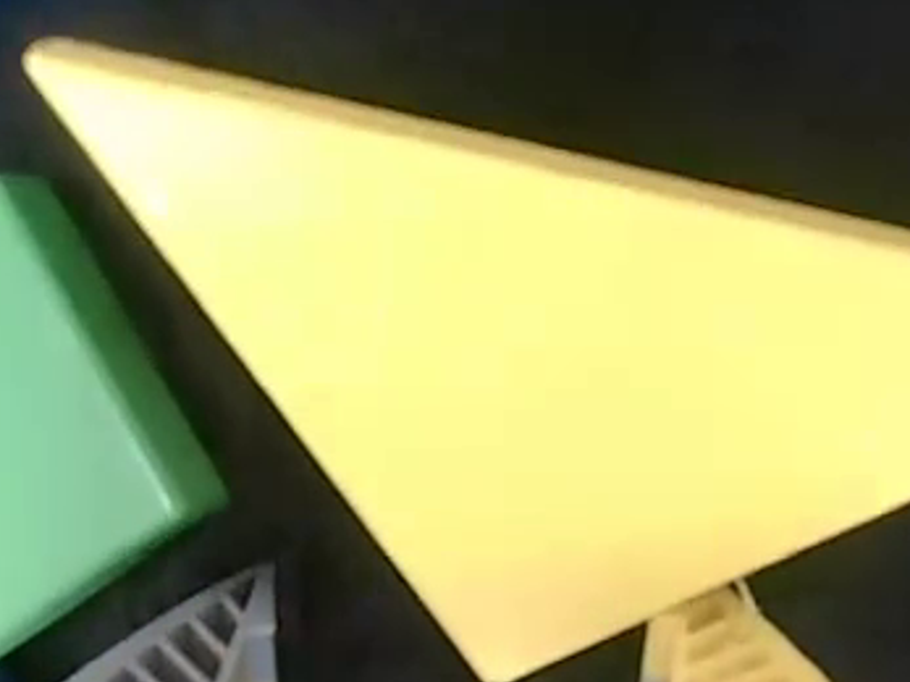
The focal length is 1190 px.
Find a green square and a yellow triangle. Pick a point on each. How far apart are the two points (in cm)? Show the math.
Green square: pixel (6, 449), depth ~ 11.5 cm
Yellow triangle: pixel (596, 389), depth ~ 10.3 cm
Offset in the image plane ~ 5.5 cm
Depth offset = 11.5 - 10.3 = 1.2 cm
Total distance = sqrt(offset in the image plane**2 + depth offset**2) = sqrt(5.5**2 + 1.2**2) = 5.6 cm
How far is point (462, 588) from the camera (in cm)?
11.2
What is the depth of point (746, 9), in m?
0.100
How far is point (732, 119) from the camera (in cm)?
10.3
